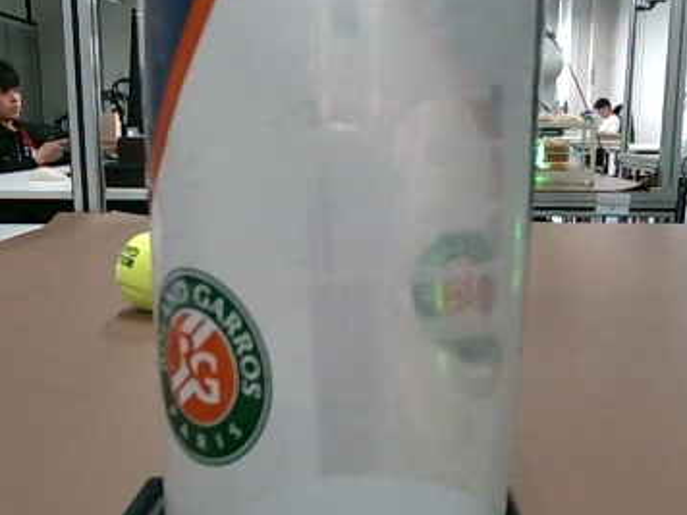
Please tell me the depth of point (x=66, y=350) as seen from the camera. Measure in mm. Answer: 527 mm
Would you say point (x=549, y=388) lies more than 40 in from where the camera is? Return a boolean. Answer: false
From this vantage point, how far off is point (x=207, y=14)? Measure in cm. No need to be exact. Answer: 10 cm
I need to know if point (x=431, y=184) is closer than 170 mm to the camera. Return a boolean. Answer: true
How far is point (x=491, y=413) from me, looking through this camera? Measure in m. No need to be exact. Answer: 0.11 m
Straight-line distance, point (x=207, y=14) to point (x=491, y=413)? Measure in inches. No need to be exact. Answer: 3 in
